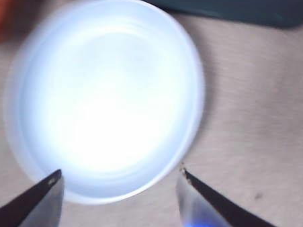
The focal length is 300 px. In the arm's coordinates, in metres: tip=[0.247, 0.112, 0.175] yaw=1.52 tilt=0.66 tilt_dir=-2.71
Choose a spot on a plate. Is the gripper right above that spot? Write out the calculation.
Plate: pixel (34, 67)
Spot straight below the gripper: (177, 180)
Error right in the image ≈ -0.161 m
Error up in the image ≈ 0.126 m
Image right, in the arm's axes = (cos(yaw), sin(yaw)) = (cos(1.52), sin(1.52)) = (0.051, 0.999)
Image up, in the arm's axes = (-sin(yaw), cos(yaw)) = (-0.999, 0.051)
Move = error right * image right + error up * image up = -0.161 * (0.051, 0.999) + 0.126 * (-0.999, 0.051) = (-0.134, -0.154) m
Target = tip + move = (0.247, 0.112) + (-0.134, -0.154) = (0.113, -0.042) m
Distance to move = sqrt((-0.134)^2 + (-0.154)^2) = 0.204 m
Lined up (within 0.02 m)? 0.204 >= 0.02, so no
